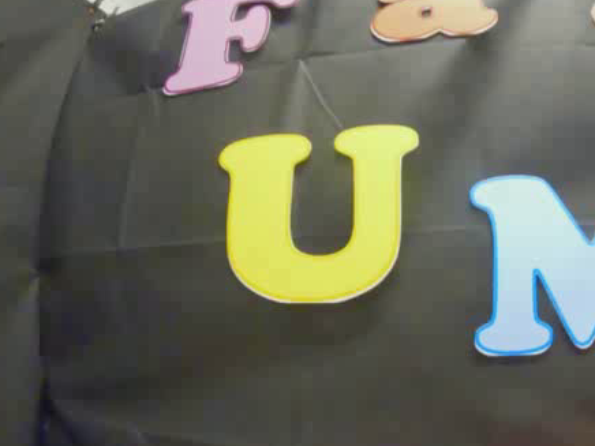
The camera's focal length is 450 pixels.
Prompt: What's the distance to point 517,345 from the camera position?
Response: That's 57.1cm.

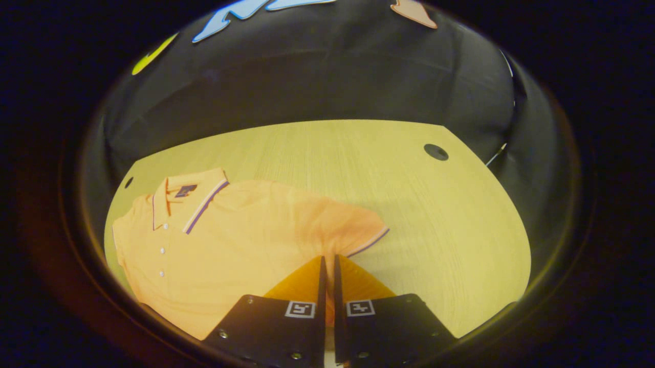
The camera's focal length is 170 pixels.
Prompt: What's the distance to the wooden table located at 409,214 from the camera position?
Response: That's 17.1cm.

